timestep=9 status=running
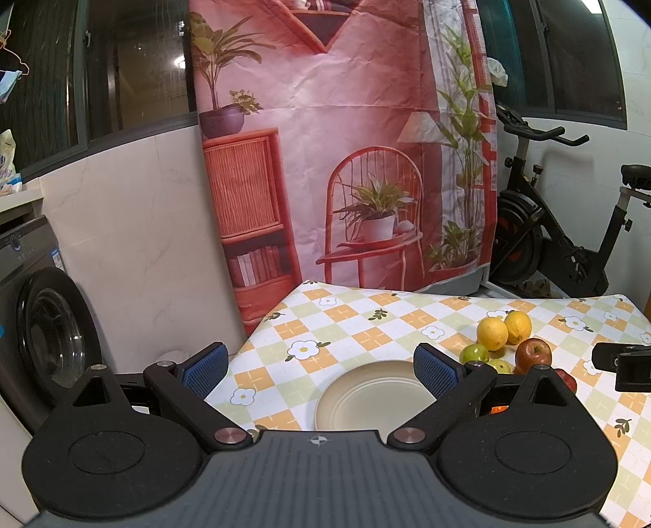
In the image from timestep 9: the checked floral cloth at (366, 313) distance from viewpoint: 0.626 m.
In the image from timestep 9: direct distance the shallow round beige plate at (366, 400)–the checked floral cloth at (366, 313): 0.245 m.
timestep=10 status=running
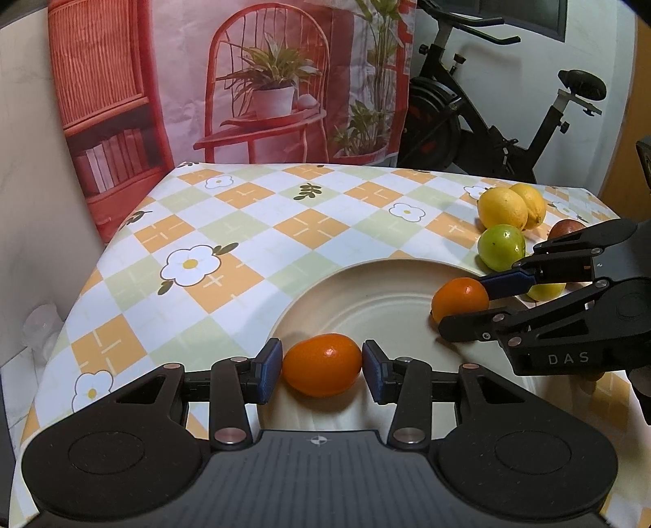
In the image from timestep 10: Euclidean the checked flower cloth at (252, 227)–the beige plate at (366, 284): 0.143 m.
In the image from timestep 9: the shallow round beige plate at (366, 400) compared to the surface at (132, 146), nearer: The shallow round beige plate at (366, 400).
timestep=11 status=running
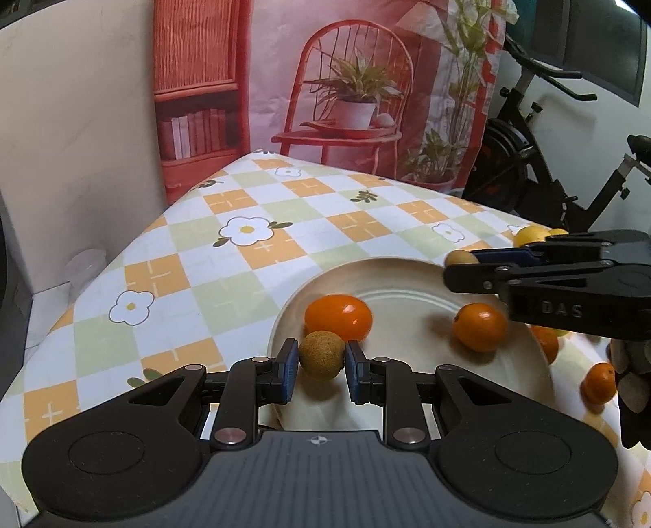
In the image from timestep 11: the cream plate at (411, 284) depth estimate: 0.250 m.
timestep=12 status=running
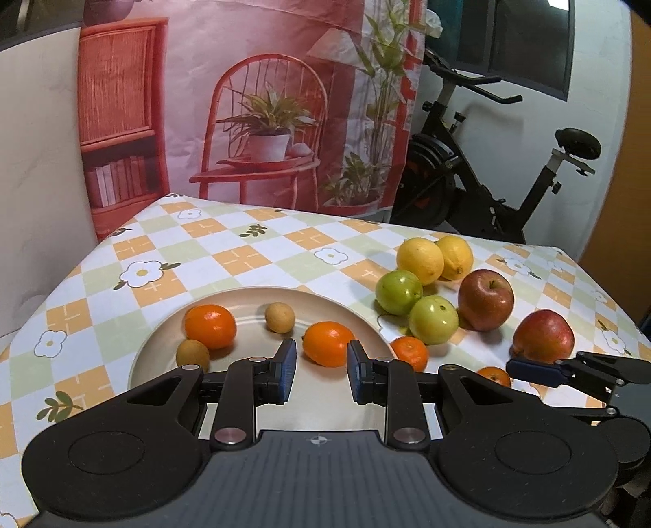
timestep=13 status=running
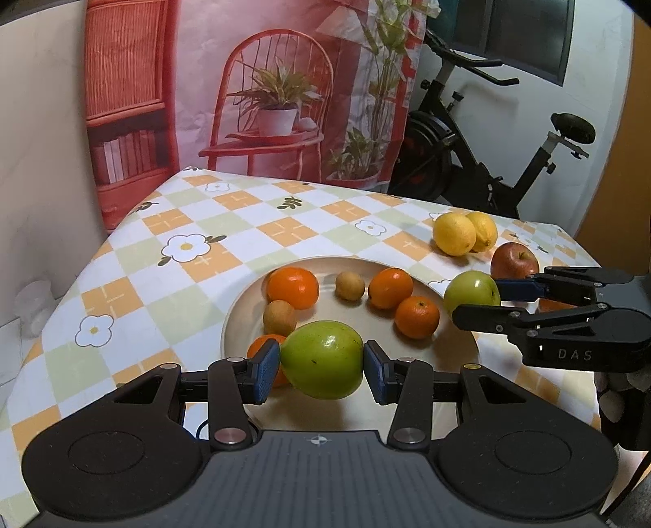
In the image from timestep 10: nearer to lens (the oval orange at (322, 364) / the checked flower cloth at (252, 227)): The oval orange.
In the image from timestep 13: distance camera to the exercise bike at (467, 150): 1.193 m.
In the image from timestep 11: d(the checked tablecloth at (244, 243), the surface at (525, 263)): 0.246 m.
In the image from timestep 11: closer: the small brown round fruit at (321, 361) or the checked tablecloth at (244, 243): The small brown round fruit.
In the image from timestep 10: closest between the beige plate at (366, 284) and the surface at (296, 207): The beige plate at (366, 284).
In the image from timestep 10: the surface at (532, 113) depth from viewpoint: 1.056 m.
